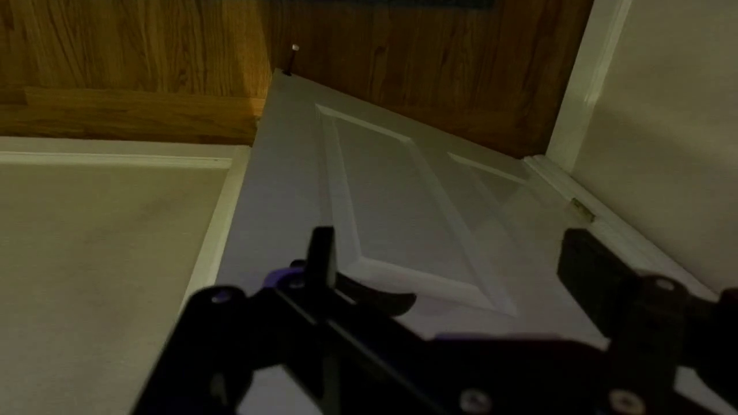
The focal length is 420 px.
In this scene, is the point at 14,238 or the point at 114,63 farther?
the point at 114,63

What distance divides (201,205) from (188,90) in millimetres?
369

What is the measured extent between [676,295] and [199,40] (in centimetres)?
116.6

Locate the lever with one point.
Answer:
(383,300)

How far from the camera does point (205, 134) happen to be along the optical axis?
3.840 feet

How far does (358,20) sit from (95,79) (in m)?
0.69

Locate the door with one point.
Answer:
[403,208]

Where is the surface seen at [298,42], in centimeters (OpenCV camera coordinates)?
(-18.8, -42.9, 108.8)

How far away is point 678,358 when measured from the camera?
0.08 meters

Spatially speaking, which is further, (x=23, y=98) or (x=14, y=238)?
(x=23, y=98)

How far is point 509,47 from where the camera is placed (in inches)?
45.69

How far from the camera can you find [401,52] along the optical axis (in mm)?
1129

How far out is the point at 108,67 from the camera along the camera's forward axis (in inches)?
42.00

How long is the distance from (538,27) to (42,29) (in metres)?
1.25

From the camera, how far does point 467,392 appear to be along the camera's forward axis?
70 millimetres

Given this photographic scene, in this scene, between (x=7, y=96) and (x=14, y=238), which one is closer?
(x=14, y=238)

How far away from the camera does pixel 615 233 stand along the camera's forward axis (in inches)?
38.17

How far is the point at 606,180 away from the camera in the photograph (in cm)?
109.4

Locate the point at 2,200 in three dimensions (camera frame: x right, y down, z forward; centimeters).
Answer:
(-72.9, -1.8, 83.6)
